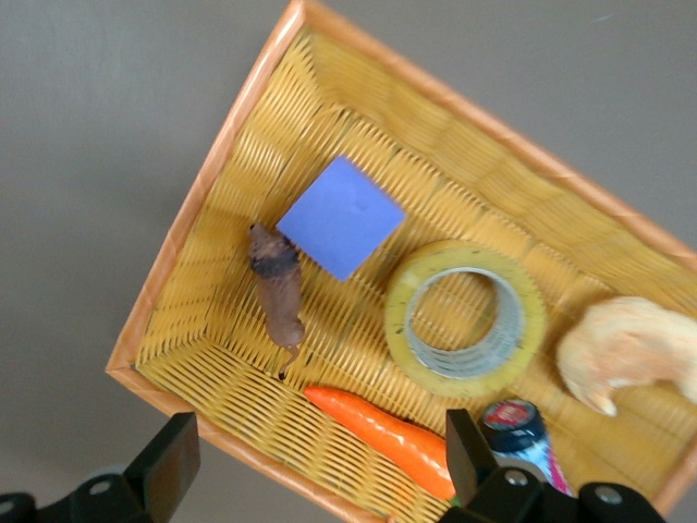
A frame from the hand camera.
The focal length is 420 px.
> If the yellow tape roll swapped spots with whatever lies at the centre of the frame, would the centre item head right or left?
right
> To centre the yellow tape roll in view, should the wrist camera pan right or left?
right
